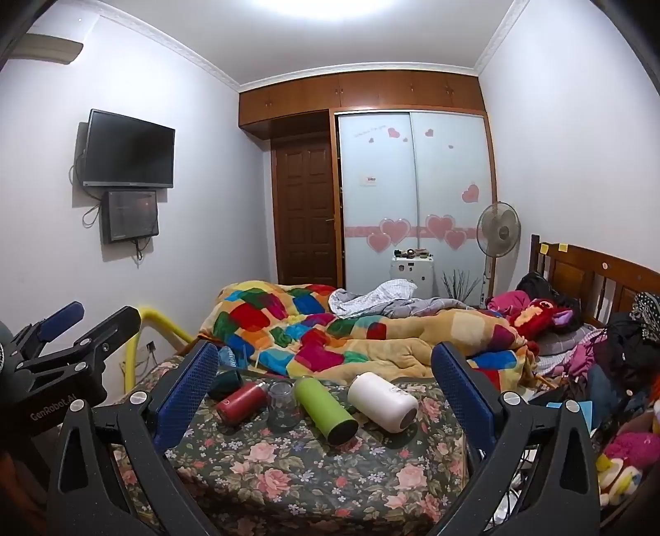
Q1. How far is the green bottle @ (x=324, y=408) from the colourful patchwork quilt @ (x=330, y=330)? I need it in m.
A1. The distance separating the green bottle @ (x=324, y=408) and the colourful patchwork quilt @ (x=330, y=330) is roughly 0.613 metres.

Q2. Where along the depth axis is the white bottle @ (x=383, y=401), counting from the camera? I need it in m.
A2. In camera coordinates, the white bottle @ (x=383, y=401) has a depth of 0.417 metres.

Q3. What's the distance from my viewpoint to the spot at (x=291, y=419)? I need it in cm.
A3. Measured from the camera, the spot at (x=291, y=419) is 45.4 centimetres away.

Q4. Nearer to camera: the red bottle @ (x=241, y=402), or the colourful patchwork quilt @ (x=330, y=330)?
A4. Measured from the camera, the closer of the red bottle @ (x=241, y=402) and the colourful patchwork quilt @ (x=330, y=330) is the red bottle.

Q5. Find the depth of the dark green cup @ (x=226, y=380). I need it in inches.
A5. The dark green cup @ (x=226, y=380) appears at a camera distance of 20.6 inches.

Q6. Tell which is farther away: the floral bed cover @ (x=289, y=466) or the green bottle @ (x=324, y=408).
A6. Between the floral bed cover @ (x=289, y=466) and the green bottle @ (x=324, y=408), the object deeper in the scene is the green bottle.

